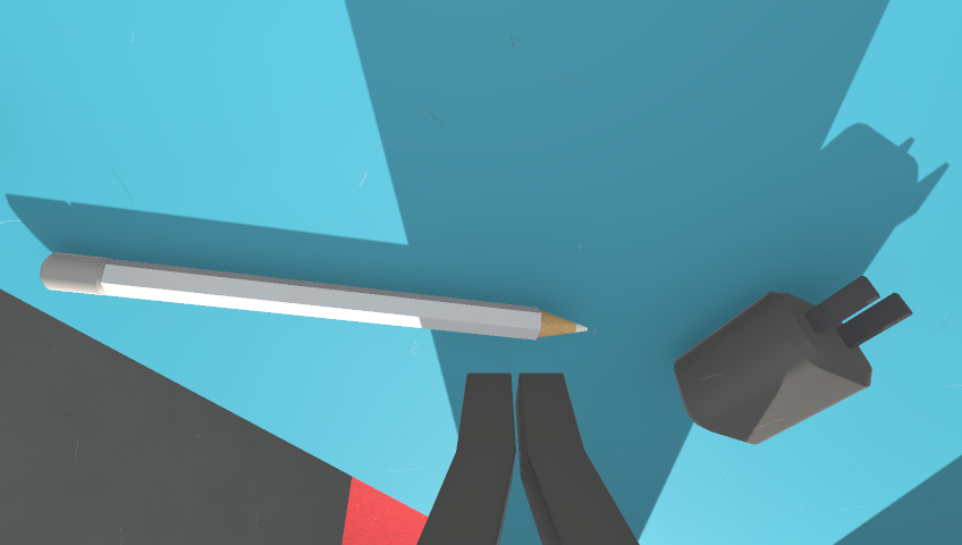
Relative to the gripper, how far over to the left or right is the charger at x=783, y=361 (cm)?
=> 6.5cm right.
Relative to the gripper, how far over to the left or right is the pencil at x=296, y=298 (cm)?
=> 5.1cm left.
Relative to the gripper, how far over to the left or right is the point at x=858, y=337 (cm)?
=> 8.7cm right.
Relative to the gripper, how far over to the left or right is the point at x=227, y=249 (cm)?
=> 6.7cm left.
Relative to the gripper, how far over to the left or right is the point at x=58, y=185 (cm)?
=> 9.6cm left.
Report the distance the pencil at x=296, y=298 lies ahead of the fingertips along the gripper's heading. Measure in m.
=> Around 0.022m forward.
